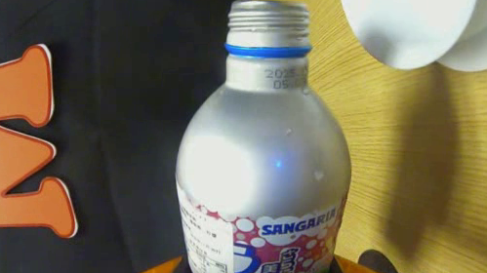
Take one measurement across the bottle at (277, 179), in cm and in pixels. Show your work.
Actual size ~ 5.5 cm
Opposite edges: (176, 179), (349, 179)
Size in the image = 349 - 176 = 173 px
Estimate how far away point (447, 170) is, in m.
0.148
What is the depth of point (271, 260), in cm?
9.2
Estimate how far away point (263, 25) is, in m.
0.083
